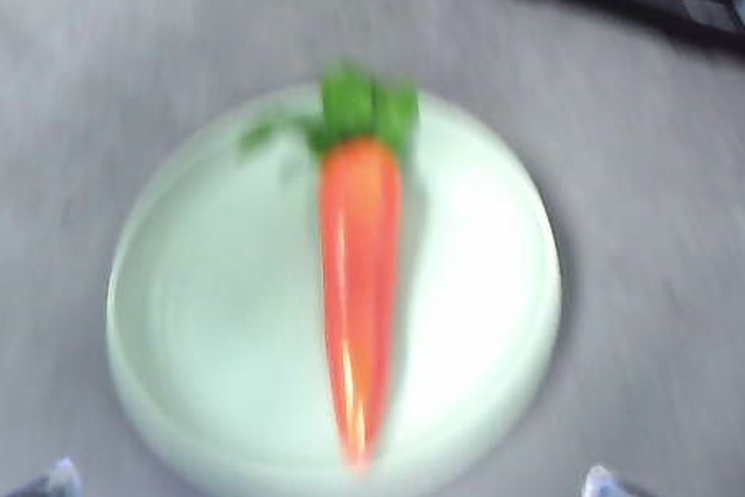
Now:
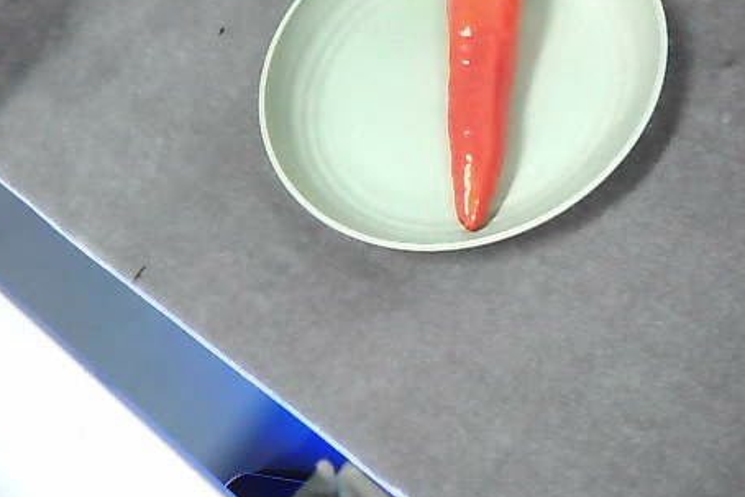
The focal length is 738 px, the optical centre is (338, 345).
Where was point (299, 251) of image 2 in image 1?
[160, 486]
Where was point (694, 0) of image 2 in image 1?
[575, 197]
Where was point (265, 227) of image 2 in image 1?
[118, 455]
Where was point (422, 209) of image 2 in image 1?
[301, 436]
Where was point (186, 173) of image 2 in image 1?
[22, 386]
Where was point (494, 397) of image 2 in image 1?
out of view
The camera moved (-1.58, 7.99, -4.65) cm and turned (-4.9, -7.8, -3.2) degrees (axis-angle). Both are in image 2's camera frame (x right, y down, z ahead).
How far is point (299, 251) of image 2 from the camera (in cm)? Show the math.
Match in image 1: (160, 486)
Lens distortion: small
With the camera's turn undone = (160, 486) rotated by (4.9, 7.8, 3.2) degrees = (259, 412)
Parallax in y = 412 - 251 = 161 px
Pixels from centre = 412 - 345 = 67 px
Depth = (focal length * move down - pixels from centre * move ahead) / parallax = (738 * 7.99 - 67 * (-4.65)) / 161 = (5896.62 - (-311.55)) / 161 = 6208.17 / 161 = 38.6 cm
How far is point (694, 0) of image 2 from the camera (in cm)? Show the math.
Match in image 1: (575, 197)
Lens distortion: small
With the camera's turn undone = (575, 197) rotated by (4.9, 7.8, 3.2) degrees = (709, 137)
Parallax in y = 137 - 0 = 137 px
Pixels from centre = 137 - 345 = -208 px
Depth = (focal length * move down - pixels from centre * move ahead) / parallax = (738 * 7.99 - (-208) * (-4.65)) / 137 = (5896.62 - 967.2) / 137 = 4929.42 / 137 = 36.0 cm
